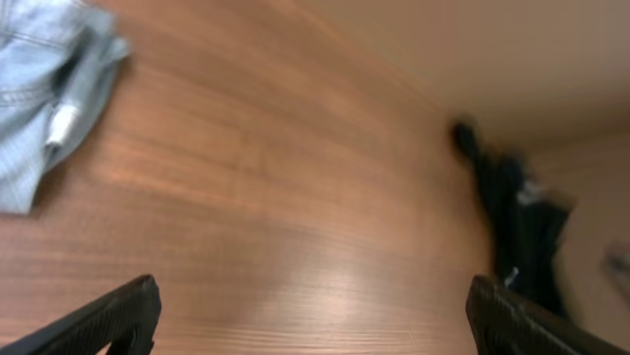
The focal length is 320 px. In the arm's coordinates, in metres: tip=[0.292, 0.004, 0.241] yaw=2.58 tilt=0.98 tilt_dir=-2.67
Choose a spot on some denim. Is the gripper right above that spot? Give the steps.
Denim: at (64, 50)
Spot straight below the gripper: (141, 289)
Gap right in the picture ~ -0.095 m
Gap up in the picture ~ 0.170 m
Picture right, in the arm's axes = (cos(yaw), sin(yaw)) = (cos(2.58), sin(2.58)) = (-0.846, 0.533)
Picture up, in the arm's axes = (-sin(yaw), cos(yaw)) = (-0.533, -0.846)
Move = gap right * picture right + gap up * picture up = -0.095 * (-0.846, 0.533) + 0.170 * (-0.533, -0.846) = (-0.010, -0.194) m
New position = tip + move = (0.292, 0.004) + (-0.010, -0.194) = (0.282, -0.190) m
Distance to move = sqrt((-0.010)**2 + (-0.194)**2) = 0.194 m
Lined up (within 0.02 m)? 0.194 >= 0.02, so no
